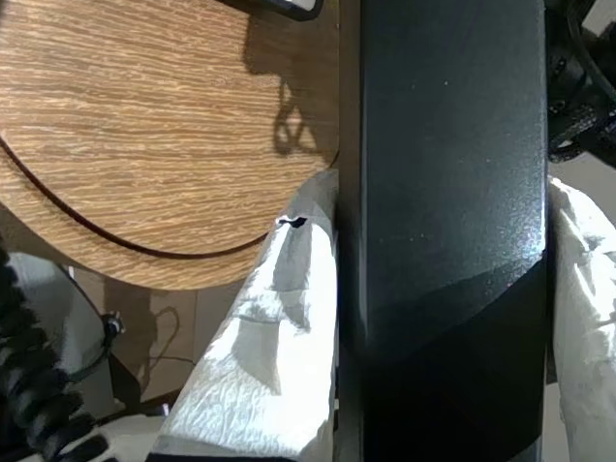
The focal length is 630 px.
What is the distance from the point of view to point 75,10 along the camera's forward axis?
0.308 metres

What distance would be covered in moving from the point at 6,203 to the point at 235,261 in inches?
6.94

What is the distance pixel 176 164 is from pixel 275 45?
0.373ft

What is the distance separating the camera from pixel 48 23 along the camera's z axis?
0.983 feet

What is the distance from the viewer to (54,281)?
2.510 ft

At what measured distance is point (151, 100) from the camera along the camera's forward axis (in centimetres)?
35.6

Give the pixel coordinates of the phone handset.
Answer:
(450,160)

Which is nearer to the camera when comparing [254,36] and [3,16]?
[3,16]

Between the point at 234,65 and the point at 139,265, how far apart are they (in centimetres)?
14.2

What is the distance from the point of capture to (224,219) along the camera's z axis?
417 mm

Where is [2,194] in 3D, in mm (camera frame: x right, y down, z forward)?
(-123, -15, 272)

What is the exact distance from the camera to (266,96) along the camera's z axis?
43.3 cm

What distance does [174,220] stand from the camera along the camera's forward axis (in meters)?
0.380

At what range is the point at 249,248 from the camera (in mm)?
445

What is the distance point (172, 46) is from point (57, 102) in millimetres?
77

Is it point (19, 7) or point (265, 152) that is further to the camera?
point (265, 152)

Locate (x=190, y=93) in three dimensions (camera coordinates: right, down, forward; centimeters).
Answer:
(-6.7, -8.0, 37.8)
